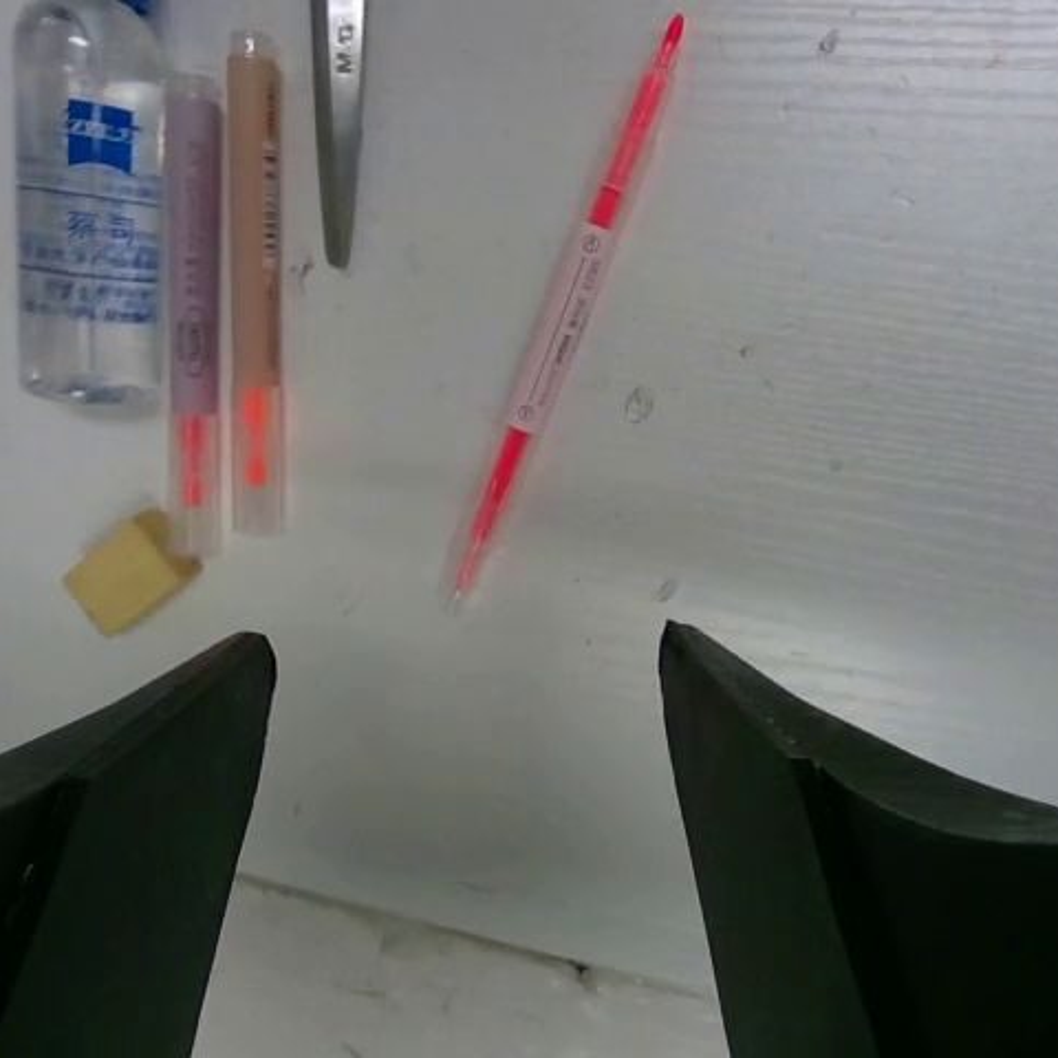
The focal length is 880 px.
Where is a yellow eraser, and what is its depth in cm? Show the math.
Position in the image: (126, 578)
Endpoints: (105, 540), (158, 605)
Apparent size = sqrt((158 - 105)^2 + (605 - 540)^2) = 84 px
Physical size: about 2.3 cm
Distance from the camera = focal length * physical size / apparent size = 880 * 2.3 / 84 = 24.1 cm
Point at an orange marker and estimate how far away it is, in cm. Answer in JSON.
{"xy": [254, 78], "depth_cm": 20.1}
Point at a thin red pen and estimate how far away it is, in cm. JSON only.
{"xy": [576, 285], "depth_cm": 20.2}
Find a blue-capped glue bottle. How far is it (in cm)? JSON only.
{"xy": [87, 56], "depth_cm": 19.0}
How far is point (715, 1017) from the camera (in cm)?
24.4
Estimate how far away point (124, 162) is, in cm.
19.7
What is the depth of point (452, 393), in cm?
21.5
